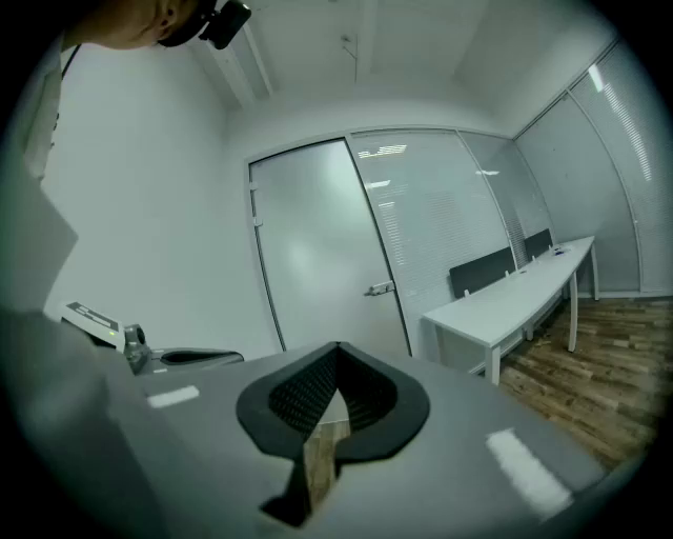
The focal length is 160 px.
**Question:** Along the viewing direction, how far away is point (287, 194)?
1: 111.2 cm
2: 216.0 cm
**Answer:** 1

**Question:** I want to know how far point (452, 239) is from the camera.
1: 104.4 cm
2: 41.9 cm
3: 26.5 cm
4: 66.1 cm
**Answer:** 1

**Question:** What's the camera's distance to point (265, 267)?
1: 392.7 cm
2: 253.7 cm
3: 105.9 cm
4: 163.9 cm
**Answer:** 3

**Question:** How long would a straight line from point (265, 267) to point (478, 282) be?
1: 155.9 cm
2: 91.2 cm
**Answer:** 1

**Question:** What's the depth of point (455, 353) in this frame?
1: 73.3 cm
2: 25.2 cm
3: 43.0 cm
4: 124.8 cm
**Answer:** 1

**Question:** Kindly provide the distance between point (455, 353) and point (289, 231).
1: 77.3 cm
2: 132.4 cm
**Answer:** 2

